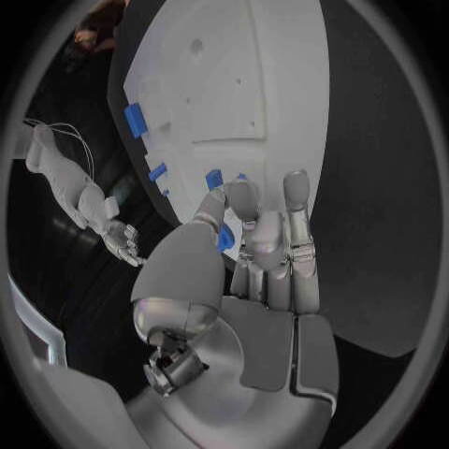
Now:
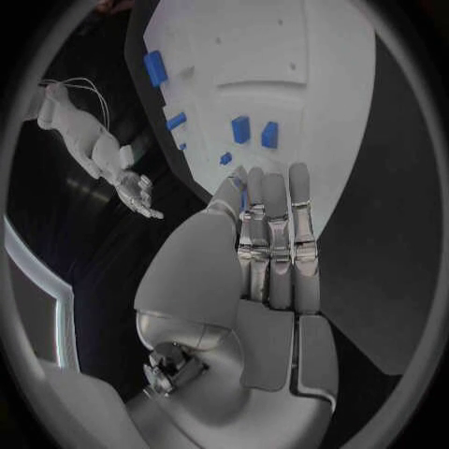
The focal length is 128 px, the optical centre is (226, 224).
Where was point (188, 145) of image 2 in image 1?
[171, 191]
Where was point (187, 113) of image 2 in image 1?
[168, 164]
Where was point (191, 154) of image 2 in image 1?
[174, 200]
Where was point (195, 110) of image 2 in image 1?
[175, 162]
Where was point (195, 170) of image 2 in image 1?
[179, 213]
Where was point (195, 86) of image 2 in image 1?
[173, 141]
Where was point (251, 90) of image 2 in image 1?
[220, 146]
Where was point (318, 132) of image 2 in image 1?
[280, 176]
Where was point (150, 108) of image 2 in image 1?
[133, 154]
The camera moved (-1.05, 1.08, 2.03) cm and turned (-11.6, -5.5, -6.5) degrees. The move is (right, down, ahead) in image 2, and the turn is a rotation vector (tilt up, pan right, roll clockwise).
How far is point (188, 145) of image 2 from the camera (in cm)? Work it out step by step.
In image 1: (171, 191)
Lens distortion: too large to triangulate
Estimated depth: about 27.5 cm
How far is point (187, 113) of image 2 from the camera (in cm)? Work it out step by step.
In image 1: (168, 164)
Lens distortion: too large to triangulate
Estimated depth: about 20.0 cm
